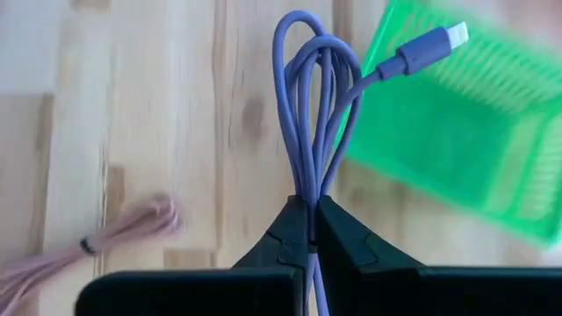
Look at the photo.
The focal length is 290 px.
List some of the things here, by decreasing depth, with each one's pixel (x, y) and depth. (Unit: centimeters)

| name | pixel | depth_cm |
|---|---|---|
| green plastic basket | [479, 129] | 23.1 |
| pink cable bundle | [19, 281] | 19.5 |

